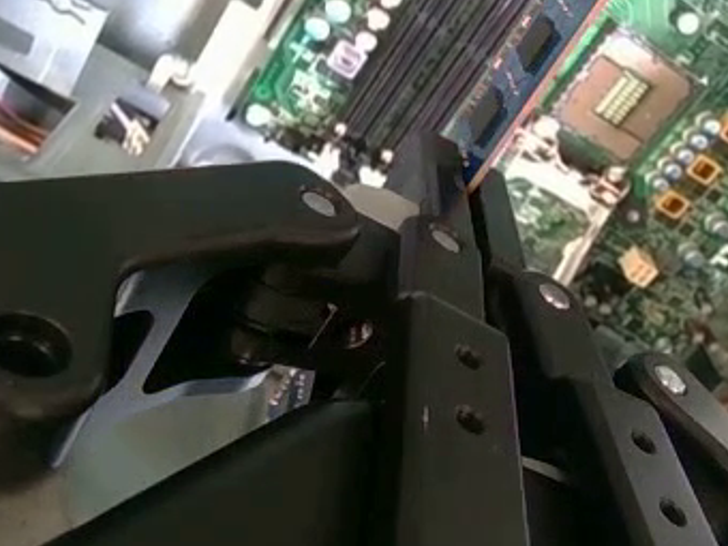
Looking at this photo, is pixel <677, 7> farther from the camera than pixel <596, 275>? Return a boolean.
false
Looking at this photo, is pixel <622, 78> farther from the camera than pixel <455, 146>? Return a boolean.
true
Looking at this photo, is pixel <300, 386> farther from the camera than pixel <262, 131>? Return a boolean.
false
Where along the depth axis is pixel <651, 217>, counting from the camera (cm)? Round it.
The camera is separated from pixel <651, 217> by 34 cm.
